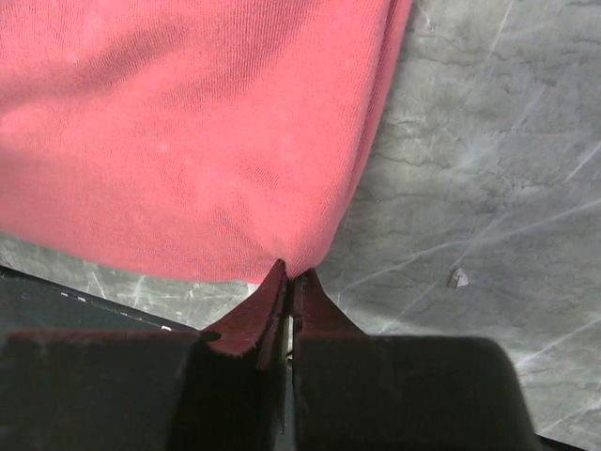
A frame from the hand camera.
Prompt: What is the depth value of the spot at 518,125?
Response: roughly 10.6 cm

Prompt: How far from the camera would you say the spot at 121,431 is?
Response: roughly 2.9 cm

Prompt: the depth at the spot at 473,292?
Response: roughly 13.8 cm

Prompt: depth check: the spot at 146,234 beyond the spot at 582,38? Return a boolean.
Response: true

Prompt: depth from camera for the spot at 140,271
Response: roughly 17.1 cm

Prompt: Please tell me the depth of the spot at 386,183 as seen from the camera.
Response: roughly 12.6 cm

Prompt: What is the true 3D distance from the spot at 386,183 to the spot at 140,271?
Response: roughly 12.0 cm

